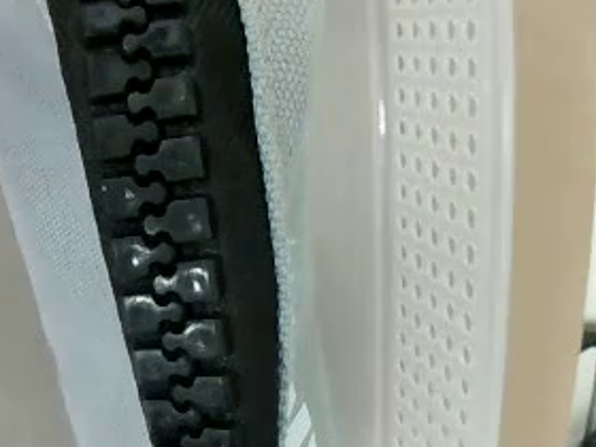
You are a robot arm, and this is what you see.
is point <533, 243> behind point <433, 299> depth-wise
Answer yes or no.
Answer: yes
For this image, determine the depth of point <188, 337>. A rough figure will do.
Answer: around 0.10 m
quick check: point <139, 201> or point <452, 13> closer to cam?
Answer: point <139, 201>
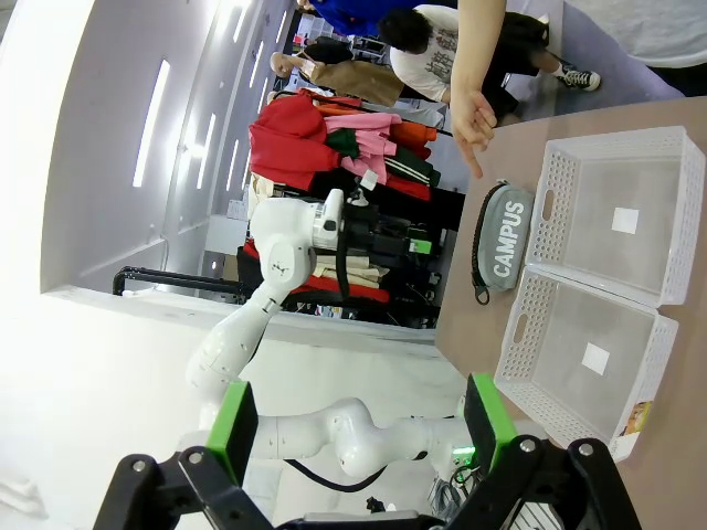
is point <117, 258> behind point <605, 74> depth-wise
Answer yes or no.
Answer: yes
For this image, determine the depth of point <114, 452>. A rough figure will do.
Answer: around 1.86 m
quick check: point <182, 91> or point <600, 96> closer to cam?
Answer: point <600, 96>
